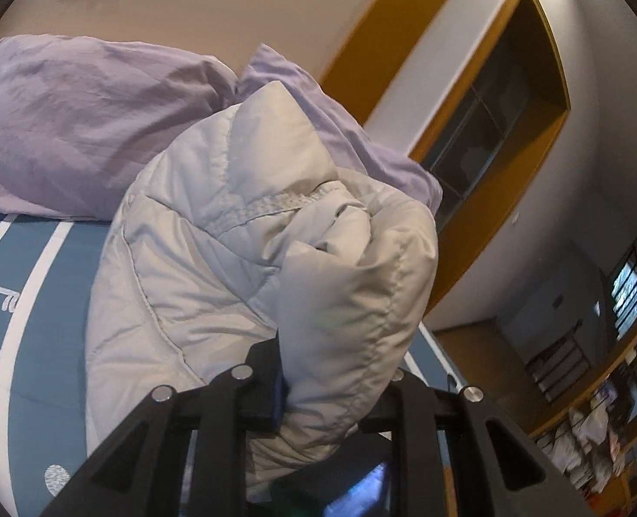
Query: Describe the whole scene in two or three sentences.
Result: A black gripper reaches towards a bunched-up, pale quilted item on a bed with a blue and white striped sheet. Two light purple pillows lie behind it. The view is tilted, with a wood-framed opening in the wall and a cluttered area at the lower right.
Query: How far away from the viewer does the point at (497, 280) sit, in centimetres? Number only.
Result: 203
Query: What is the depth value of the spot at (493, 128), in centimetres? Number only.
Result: 117
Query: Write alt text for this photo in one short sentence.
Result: A black gripper at a crumpled, pale quilted item on a bed with pillows.
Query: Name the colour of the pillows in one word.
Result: Lavender
